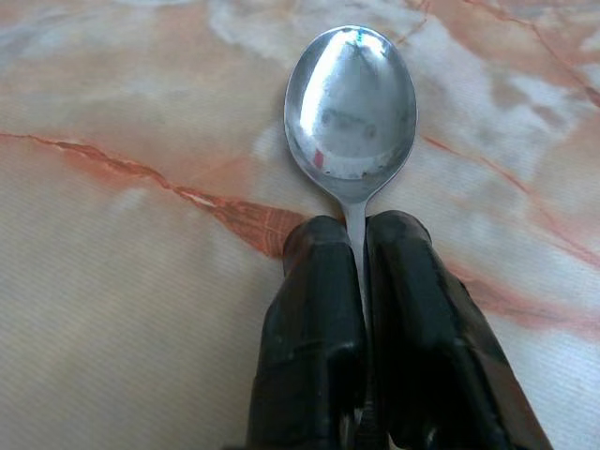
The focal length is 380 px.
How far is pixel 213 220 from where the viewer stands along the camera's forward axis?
0.108 metres

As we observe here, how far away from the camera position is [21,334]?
0.092m

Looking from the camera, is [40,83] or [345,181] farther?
[40,83]

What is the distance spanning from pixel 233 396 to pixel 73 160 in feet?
0.296

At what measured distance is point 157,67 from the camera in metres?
0.145

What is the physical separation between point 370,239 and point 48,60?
14.7cm

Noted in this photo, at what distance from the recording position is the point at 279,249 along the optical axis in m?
0.103

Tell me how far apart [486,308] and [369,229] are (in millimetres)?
35

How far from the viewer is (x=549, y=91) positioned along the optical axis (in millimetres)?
134

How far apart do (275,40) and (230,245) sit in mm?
92

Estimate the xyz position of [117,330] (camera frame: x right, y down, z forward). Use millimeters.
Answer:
(-45, 26, 92)

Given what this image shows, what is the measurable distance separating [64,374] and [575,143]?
159 mm

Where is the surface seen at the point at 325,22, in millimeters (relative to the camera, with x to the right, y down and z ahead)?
(10, -83, 156)

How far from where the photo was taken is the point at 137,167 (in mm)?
119

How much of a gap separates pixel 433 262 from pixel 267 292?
0.135 feet

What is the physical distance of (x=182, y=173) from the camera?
11.7 centimetres

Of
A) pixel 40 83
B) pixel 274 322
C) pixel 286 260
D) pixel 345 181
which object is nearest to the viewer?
pixel 274 322

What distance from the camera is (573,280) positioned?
9.8 cm

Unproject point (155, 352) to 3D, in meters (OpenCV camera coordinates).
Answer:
(-0.035, 0.031, 0.089)

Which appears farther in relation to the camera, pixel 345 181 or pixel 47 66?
pixel 47 66

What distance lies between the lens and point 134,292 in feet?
0.318

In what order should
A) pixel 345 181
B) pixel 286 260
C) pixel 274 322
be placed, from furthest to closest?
pixel 345 181 → pixel 286 260 → pixel 274 322

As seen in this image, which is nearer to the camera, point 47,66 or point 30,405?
point 30,405
